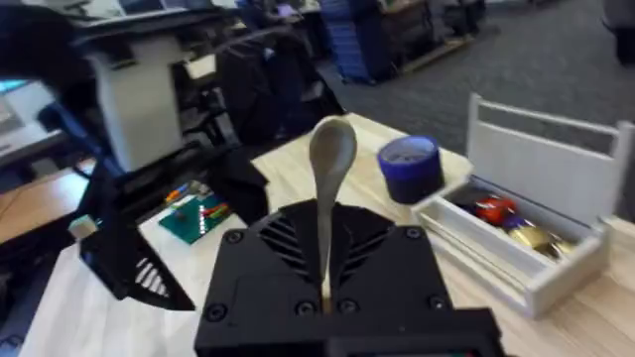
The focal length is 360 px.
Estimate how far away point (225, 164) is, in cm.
37.7
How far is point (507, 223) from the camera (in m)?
0.44
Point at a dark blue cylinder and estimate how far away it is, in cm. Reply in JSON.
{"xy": [409, 166], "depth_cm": 53.5}
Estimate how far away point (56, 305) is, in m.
0.64
